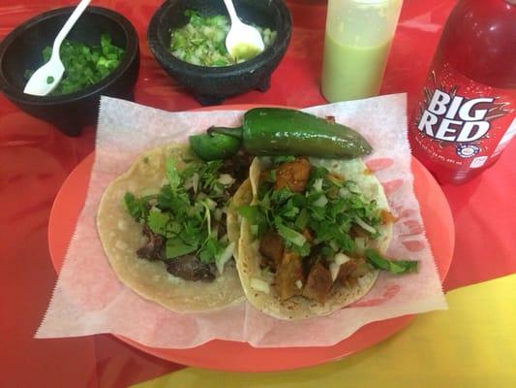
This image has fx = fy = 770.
<question>Could you tell me whether the green jalapeño pepper at pixel column 285, row 137 would fit into a gap 6cm wide? Answer yes or no.</question>
<answer>yes</answer>
<question>The green jalapeño pepper at pixel column 285, row 137 or the red plate, which one's closer?</question>
<answer>the red plate</answer>
<question>Estimate the physical length of the green jalapeño pepper at pixel column 285, row 137 from the picture.</question>
<answer>roughly 12.1cm</answer>
